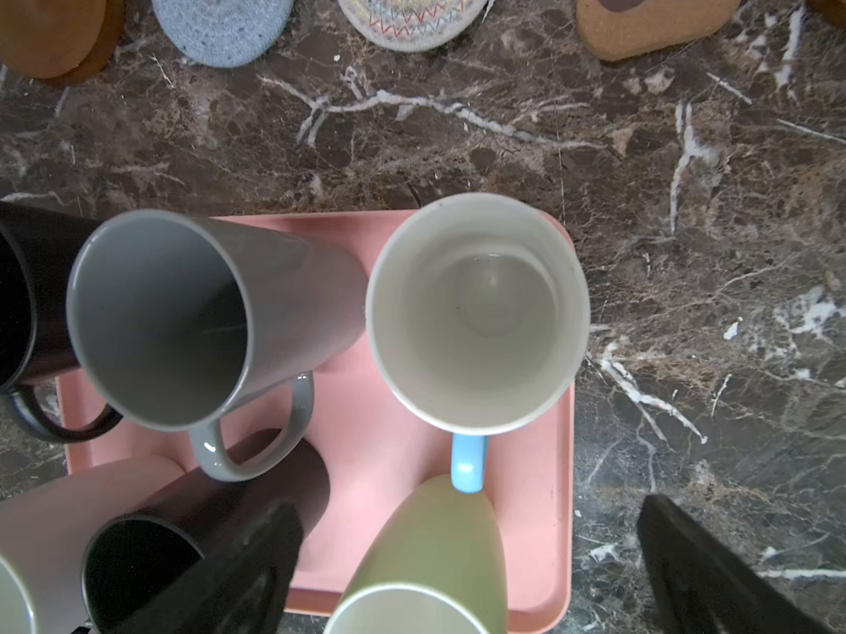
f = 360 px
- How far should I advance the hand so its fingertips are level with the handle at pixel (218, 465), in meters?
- Approximately 0.051 meters.
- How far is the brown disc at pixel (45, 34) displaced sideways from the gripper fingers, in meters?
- Left: 0.288 meters.
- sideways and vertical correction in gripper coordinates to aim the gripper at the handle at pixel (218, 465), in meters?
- Left: 0.108 meters, down: 0.038 meters.
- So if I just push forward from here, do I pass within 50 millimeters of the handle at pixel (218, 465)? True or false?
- False.
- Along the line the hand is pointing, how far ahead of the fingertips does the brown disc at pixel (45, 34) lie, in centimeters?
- Approximately 24.2 centimeters.
